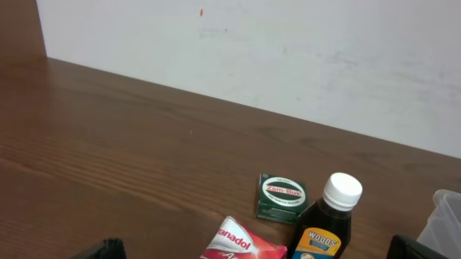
Question: Compared with the spot now at the image centre, does the white cap located at (342,194) slip out of the picture later or earlier when the camera turns right?
Answer: later

Question: Sliding the white cap located at (342,194) straight sideways out of the frame, which way is the shorter trip, right or left?
Answer: right

